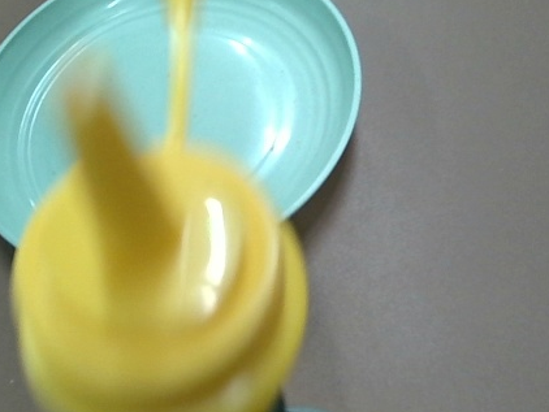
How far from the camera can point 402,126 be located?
0.829 ft

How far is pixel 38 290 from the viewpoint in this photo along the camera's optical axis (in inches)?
3.65

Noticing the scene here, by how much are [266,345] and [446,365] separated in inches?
4.73

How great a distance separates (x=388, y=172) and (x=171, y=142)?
4.20 inches

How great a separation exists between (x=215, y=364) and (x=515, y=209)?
0.582ft

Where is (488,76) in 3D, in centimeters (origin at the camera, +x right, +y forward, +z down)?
(10.9, 26.2, -6.7)

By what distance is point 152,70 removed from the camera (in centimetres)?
27.8

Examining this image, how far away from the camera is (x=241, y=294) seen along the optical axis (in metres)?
0.103

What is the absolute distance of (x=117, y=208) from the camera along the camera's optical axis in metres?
0.092

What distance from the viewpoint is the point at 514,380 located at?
19.6 cm

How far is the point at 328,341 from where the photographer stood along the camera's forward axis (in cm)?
20.8

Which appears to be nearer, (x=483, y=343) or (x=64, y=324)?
(x=64, y=324)

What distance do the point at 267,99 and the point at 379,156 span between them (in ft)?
0.212

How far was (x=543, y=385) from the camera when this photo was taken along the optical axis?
0.639 ft

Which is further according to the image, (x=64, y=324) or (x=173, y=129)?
(x=173, y=129)

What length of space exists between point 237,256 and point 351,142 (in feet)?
0.514

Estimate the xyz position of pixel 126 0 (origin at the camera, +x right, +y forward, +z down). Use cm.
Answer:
(-8.7, 29.1, -12.1)

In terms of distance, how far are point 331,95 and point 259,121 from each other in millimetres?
38

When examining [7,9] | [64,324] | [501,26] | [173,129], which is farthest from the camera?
[7,9]

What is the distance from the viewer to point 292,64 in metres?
0.267

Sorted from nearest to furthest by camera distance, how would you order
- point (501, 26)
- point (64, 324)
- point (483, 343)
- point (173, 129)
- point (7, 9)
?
point (64, 324), point (483, 343), point (173, 129), point (501, 26), point (7, 9)

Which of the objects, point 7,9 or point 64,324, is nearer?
point 64,324

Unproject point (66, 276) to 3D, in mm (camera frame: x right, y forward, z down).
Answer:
(-40, 95, 14)
